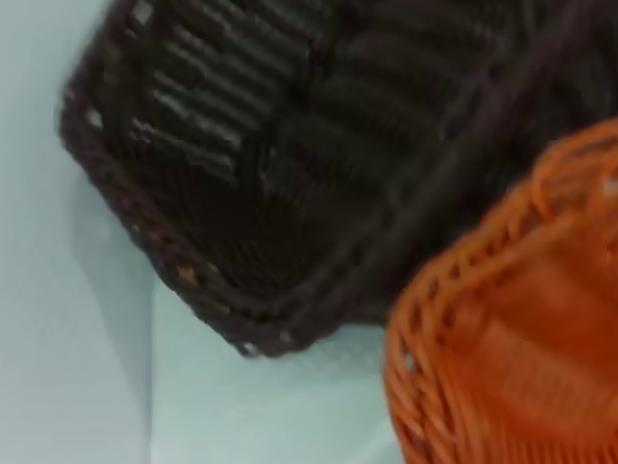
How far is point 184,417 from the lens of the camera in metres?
0.418

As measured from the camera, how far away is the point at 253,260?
323mm

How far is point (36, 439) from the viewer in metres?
0.389

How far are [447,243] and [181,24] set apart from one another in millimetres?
165

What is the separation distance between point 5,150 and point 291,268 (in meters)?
0.156

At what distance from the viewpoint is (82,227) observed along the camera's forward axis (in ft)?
1.436

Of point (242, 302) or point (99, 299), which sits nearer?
point (242, 302)

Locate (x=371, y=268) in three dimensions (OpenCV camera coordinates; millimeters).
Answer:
(17, 10, 262)

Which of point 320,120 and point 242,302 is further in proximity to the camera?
point 320,120

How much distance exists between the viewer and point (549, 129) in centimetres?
29.4

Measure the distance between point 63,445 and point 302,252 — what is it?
0.441 feet

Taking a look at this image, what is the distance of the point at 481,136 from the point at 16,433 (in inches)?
9.02

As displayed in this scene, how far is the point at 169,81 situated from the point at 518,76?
17.7 centimetres

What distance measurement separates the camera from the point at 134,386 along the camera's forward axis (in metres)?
0.437

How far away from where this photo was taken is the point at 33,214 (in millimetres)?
417

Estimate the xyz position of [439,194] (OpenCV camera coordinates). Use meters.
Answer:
(0.036, -0.010, 0.263)

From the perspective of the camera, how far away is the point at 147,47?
0.387 m

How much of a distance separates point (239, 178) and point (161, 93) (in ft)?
0.159

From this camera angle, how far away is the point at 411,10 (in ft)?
1.287

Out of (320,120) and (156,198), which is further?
(320,120)

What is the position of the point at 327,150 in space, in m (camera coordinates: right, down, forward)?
(0.008, -0.034, 0.395)
